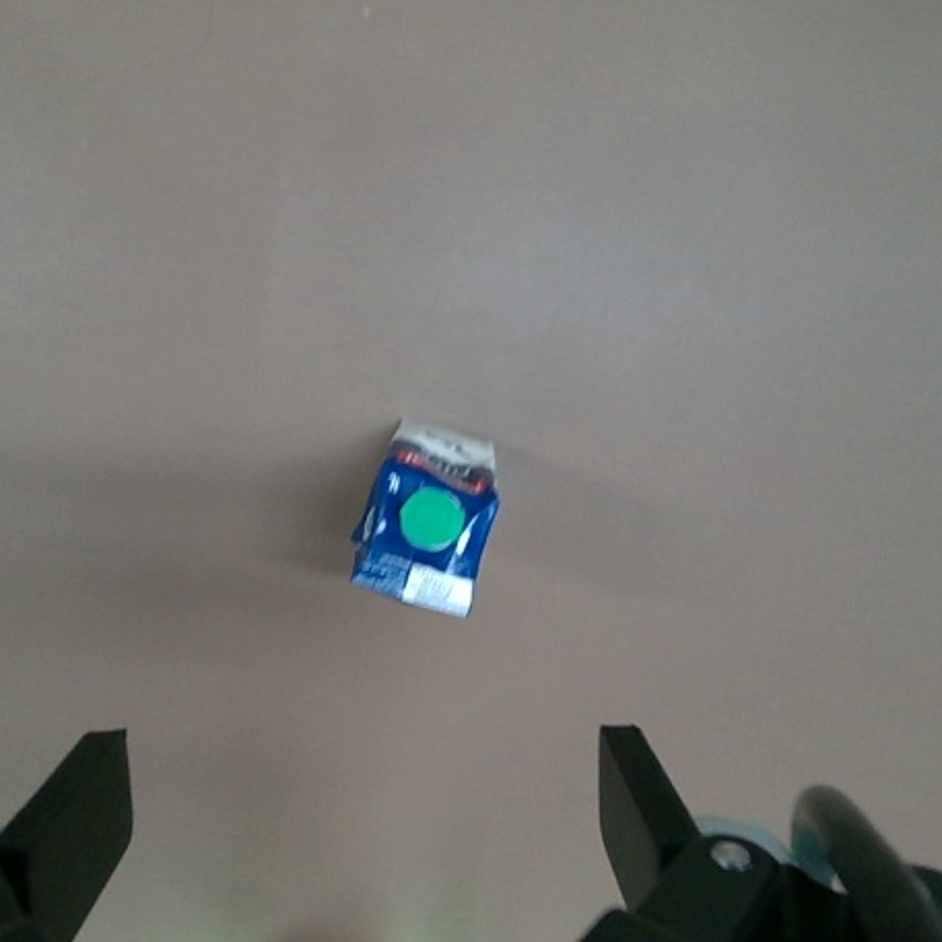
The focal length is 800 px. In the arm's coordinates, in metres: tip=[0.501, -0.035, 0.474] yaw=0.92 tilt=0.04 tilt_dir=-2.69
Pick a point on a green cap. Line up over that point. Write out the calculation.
Green cap: at (433, 518)
Going straight down, the gripper lands at: (412, 501)
Offset right in the image: about 0.014 m
Offset up in the image: about -0.010 m
Image right, in the arm's axes = (cos(yaw), sin(yaw)) = (cos(0.92), sin(0.92)) = (0.606, 0.796)
Image up, in the arm's axes = (-sin(yaw), cos(yaw)) = (-0.796, 0.606)
Move = offset right * image right + offset up * image up = 0.014 * (0.606, 0.796) + (-0.010) * (-0.796, 0.606) = (0.016, 0.005) m
Target = tip + move = (0.501, -0.035) + (0.016, 0.005) = (0.517, -0.030) m
Length of the move = sqrt(0.016^2 + 0.005^2) = 0.017 m
Lined up before the move (within 0.02 m)? 0.017 < 0.02, so yes
